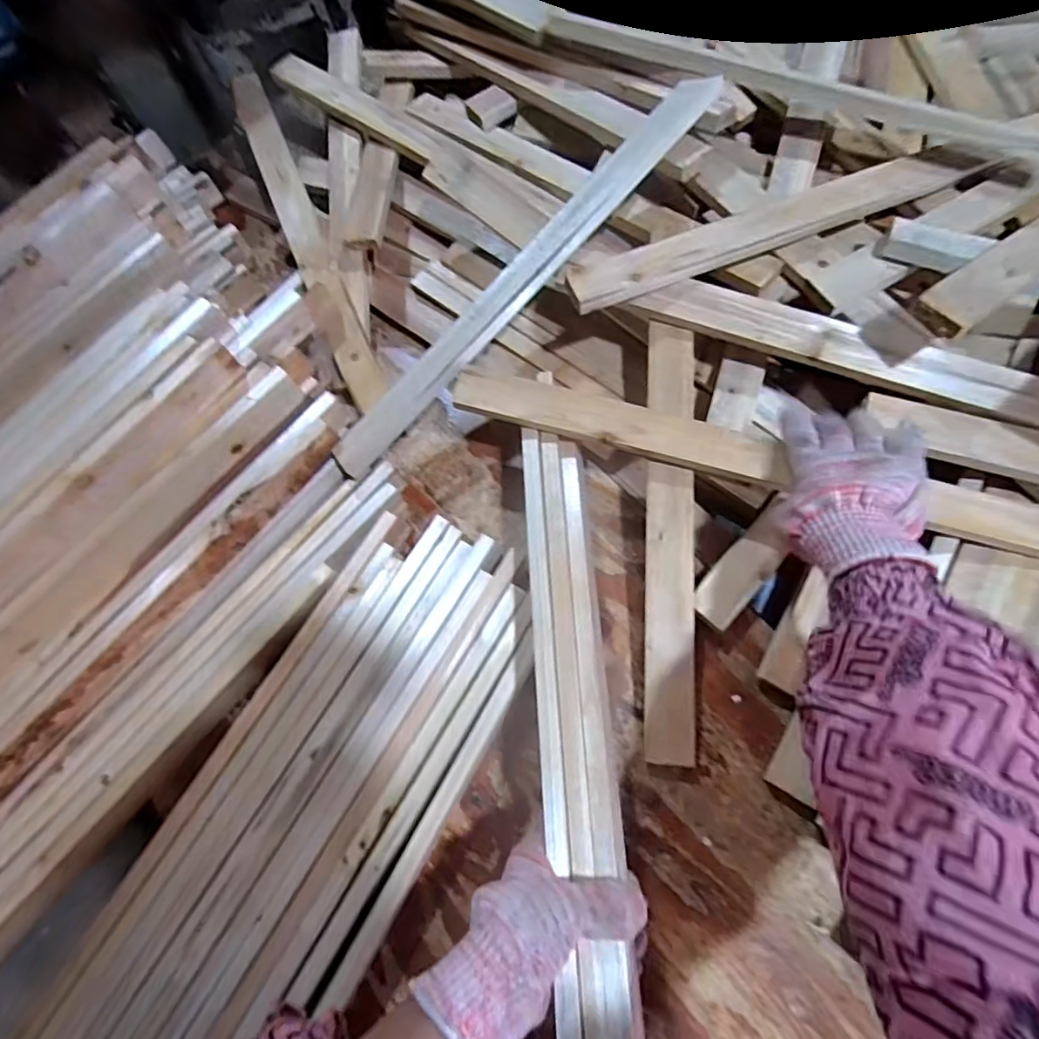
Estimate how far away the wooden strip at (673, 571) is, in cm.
48.3
